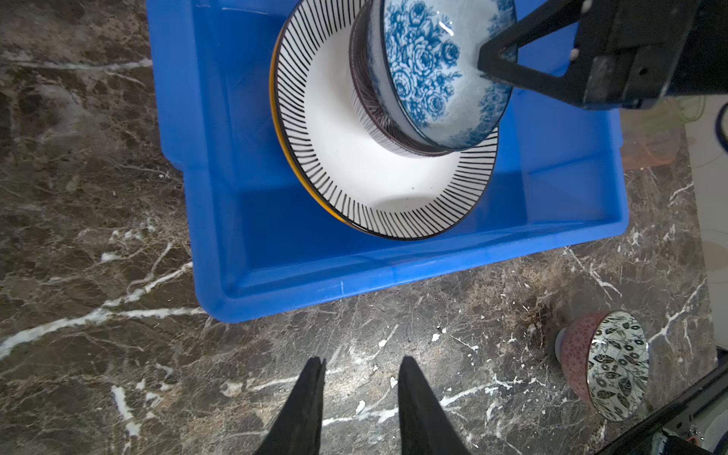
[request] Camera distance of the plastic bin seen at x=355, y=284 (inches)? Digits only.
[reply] 6.0
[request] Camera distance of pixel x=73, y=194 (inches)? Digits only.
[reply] 7.3
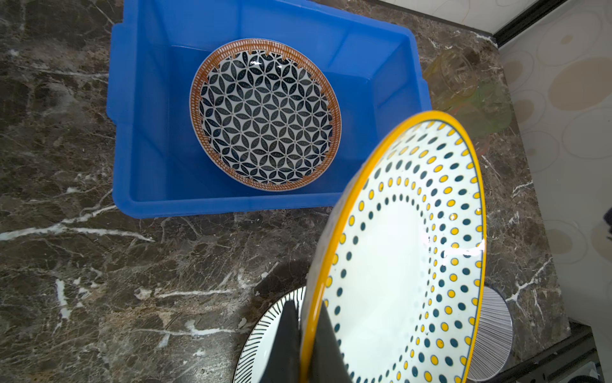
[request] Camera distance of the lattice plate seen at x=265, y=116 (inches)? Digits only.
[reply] 12.4
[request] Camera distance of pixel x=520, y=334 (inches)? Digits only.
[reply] 16.9
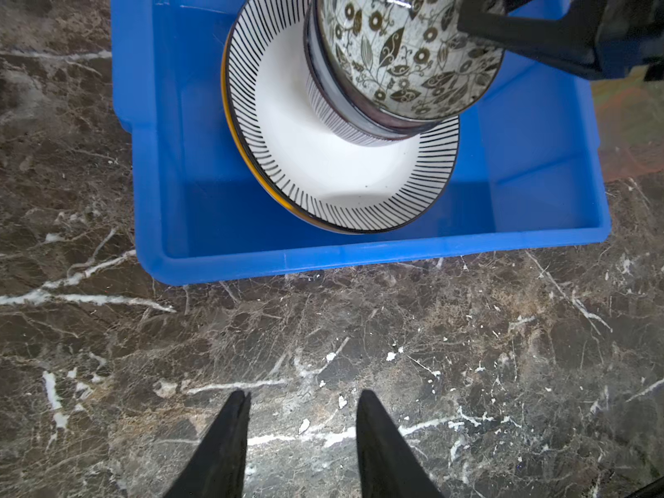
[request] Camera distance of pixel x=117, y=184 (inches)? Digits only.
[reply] 8.1
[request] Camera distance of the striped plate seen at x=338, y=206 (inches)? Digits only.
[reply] 9.0
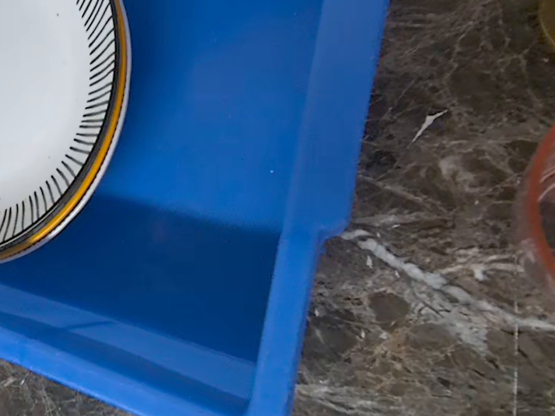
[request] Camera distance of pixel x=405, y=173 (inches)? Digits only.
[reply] 11.3
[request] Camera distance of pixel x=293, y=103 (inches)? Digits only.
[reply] 11.5
